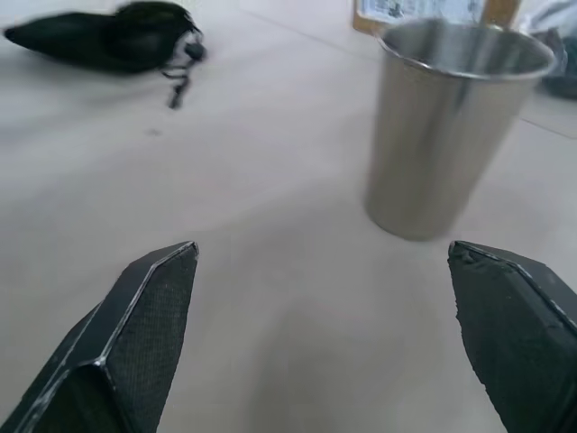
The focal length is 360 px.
### Let me check the distance from pixel (x=565, y=143) to pixel (x=434, y=163). Report lengths in mm. A rough figure will do. Just the number.
142

### I wonder if pixel (x=423, y=132) is further away from the camera than pixel (x=565, y=143). Return a boolean.
False

### Hey, which is nearer the camera, pixel (x=434, y=163) or pixel (x=352, y=373)?
pixel (x=352, y=373)

### Pixel (x=294, y=391) — depth, in mm? A rough figure will do. Just the number.
109

### How distant is pixel (x=423, y=132) from pixel (x=293, y=292), in mm? A rough figure will do. Just the number.
80

### Estimate the camera's range to pixel (x=293, y=292). Report lengths in mm. A rough figure will do. Just the number.
140

### Any idea how far pixel (x=352, y=373) is from pixel (x=538, y=42), in mm? A rough figure will do. Just the number.
136

